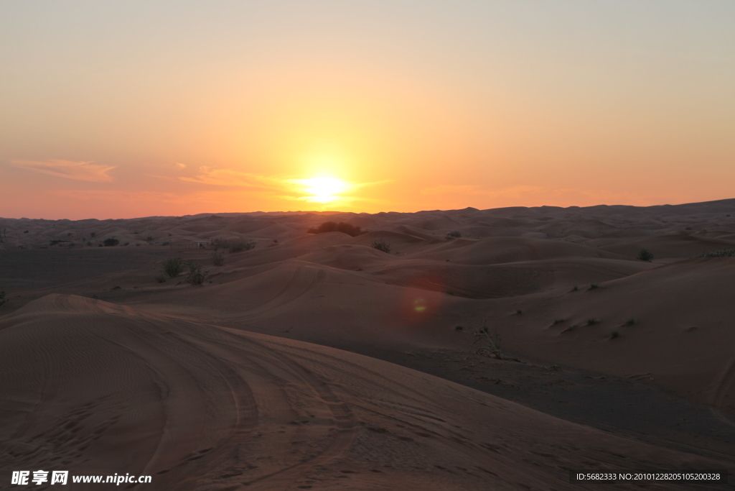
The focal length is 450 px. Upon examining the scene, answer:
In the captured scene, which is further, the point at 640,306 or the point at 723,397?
the point at 640,306

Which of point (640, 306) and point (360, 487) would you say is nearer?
point (360, 487)

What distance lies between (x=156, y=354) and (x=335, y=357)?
3243 millimetres

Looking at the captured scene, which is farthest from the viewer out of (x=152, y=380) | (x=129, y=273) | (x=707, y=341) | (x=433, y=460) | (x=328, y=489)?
(x=129, y=273)

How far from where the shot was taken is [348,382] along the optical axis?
712 cm

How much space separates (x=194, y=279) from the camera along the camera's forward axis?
24.7 metres

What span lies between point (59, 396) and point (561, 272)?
2183cm

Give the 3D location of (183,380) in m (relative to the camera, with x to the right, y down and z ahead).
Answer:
(-2.60, 1.91, 6.35)

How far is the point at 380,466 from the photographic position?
4238mm

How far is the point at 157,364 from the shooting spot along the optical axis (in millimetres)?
7047

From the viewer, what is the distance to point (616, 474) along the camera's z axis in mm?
5172

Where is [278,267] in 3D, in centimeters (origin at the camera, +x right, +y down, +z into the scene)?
(-472, 114, 2373)

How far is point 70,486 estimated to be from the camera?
3.84 m

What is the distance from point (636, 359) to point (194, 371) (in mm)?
9533

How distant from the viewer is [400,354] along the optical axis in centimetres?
1198

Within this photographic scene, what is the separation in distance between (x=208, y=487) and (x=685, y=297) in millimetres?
12732

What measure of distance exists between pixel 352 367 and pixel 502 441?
3230 millimetres

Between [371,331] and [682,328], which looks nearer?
[682,328]

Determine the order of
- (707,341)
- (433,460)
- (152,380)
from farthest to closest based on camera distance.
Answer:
1. (707,341)
2. (152,380)
3. (433,460)

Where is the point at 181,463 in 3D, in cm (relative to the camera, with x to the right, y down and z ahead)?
(-168, 197, 406)

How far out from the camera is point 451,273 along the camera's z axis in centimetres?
2366

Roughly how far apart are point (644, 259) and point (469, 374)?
27.2 metres

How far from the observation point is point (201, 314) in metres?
16.4
